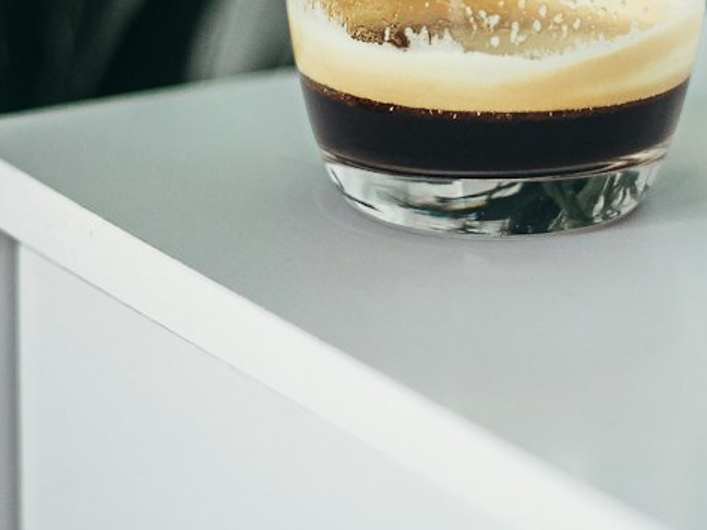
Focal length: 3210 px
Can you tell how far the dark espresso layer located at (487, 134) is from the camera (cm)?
That's 57.4cm.

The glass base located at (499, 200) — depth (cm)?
About 58.5cm.

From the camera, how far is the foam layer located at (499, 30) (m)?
It's 0.575m away.

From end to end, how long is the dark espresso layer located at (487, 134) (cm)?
Probably 6.4cm.

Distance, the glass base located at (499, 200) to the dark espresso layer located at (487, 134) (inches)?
Approximately 0.6in.

